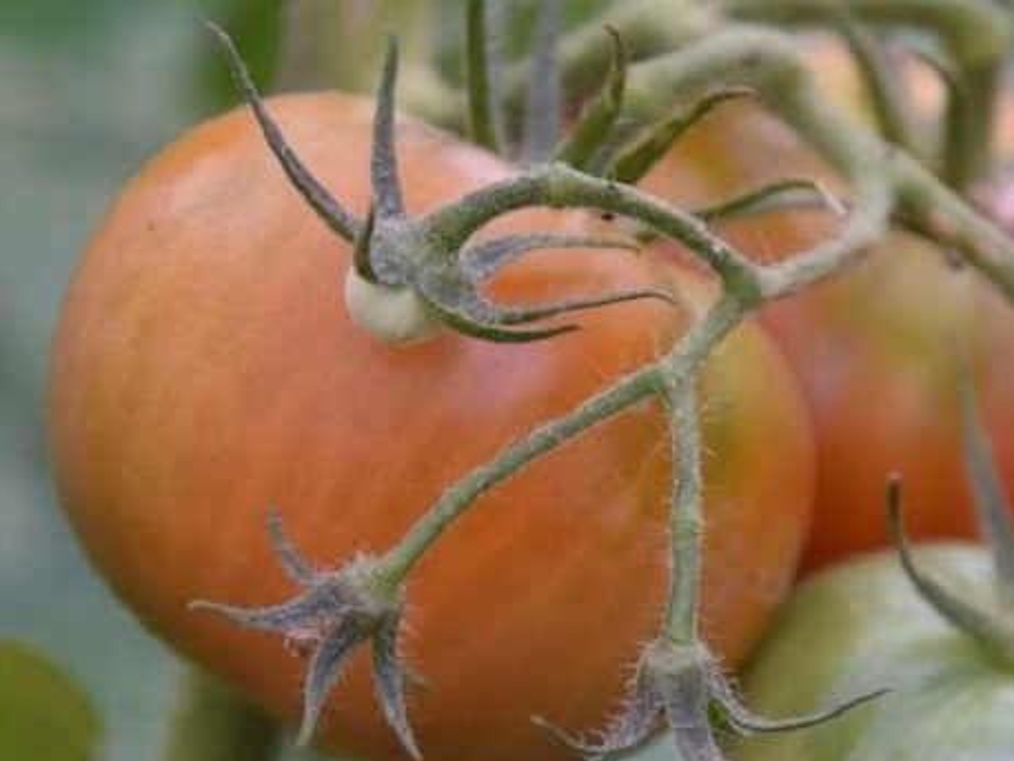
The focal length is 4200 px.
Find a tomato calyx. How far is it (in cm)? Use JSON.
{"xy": [427, 247], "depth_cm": 36.1}
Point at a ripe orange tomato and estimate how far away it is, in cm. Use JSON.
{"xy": [382, 440], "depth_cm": 38.5}
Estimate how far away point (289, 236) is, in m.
0.389
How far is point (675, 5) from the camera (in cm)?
42.3
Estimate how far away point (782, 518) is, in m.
0.409
